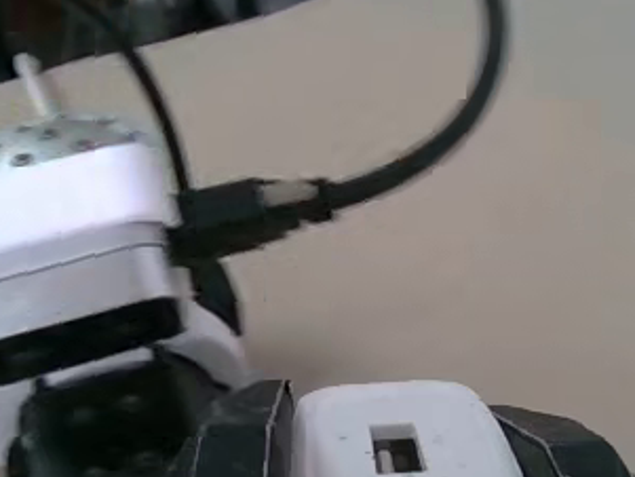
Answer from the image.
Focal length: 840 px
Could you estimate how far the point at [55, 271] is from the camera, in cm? I'd say 13.7 cm.
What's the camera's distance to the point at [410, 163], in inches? About 7.3 in from the camera.
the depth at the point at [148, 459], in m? 0.172 m.
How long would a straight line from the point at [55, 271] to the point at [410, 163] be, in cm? Straight line: 8.3 cm.
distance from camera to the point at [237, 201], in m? 0.164 m from the camera.
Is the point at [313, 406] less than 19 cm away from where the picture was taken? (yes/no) Yes.
